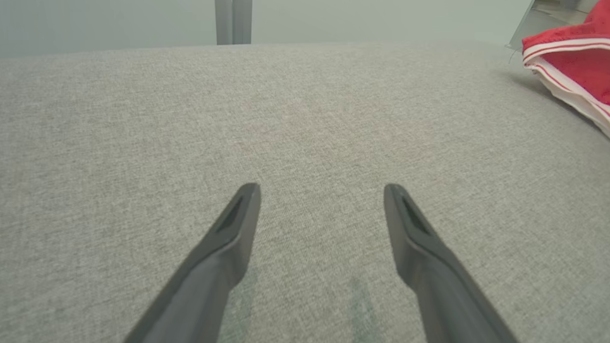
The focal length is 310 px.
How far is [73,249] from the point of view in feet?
0.40

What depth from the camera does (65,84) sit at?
0.22 meters

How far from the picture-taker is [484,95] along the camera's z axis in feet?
1.02

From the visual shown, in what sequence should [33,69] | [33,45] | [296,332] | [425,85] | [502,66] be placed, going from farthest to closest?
1. [33,45]
2. [502,66]
3. [425,85]
4. [33,69]
5. [296,332]

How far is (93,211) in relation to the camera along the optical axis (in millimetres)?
137

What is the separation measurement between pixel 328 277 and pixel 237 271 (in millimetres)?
59

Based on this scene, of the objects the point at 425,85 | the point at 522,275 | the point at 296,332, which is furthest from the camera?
the point at 425,85

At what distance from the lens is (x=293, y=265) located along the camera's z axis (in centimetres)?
13.2

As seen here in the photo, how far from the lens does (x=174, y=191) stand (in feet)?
0.50

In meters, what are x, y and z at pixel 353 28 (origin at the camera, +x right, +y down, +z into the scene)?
(0.121, -0.351, 0.748)

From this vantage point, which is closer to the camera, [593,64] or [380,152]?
[380,152]

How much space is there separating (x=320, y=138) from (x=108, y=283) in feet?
0.45

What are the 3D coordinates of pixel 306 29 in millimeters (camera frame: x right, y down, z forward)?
(6, -322, 696)

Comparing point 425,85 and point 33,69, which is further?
point 425,85

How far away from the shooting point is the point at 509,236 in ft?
0.54

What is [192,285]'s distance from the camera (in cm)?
6.9

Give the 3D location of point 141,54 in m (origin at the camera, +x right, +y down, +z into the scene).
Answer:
(-0.147, -0.106, 0.281)

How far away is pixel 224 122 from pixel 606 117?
364 mm

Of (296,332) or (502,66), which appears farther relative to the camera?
(502,66)

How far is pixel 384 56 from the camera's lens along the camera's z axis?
0.36m

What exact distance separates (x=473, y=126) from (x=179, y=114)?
0.23m

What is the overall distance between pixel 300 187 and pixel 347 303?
0.07 meters

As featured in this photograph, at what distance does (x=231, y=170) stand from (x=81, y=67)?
0.579ft
